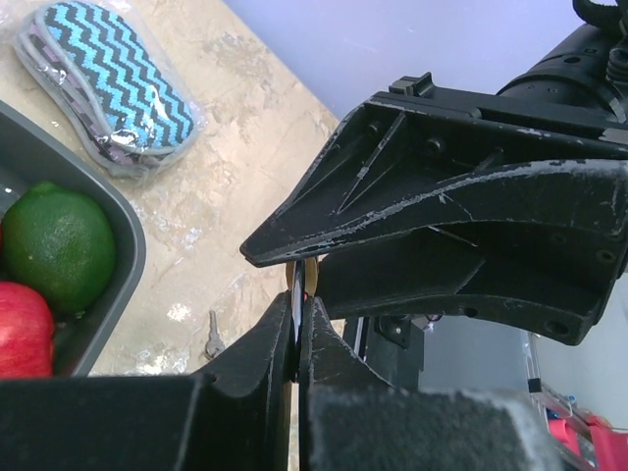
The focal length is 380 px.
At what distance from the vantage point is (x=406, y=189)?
13.6 centimetres

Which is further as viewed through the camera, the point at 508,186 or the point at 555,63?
the point at 555,63

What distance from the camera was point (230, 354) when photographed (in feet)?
0.285

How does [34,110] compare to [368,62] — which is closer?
[34,110]

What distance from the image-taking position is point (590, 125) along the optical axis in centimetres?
11.2

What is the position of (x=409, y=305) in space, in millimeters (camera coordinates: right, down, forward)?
(36, 27, 156)

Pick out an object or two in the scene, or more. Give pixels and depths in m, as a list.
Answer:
- zigzag pouch [118, 83]: 0.320 m

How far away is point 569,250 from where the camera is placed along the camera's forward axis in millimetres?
132

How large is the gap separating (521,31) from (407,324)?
0.466 meters

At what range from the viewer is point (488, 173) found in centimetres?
11.1

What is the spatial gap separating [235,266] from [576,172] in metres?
0.351

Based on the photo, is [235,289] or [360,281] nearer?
[360,281]

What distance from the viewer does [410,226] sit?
4.99 inches

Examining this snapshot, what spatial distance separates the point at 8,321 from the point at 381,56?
24.00 inches

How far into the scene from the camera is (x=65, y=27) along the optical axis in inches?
11.98

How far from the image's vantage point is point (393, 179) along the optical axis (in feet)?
0.465

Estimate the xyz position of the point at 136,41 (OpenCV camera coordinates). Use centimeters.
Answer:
(-17.1, -18.4, 35.4)

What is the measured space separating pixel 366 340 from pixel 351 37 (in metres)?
0.473
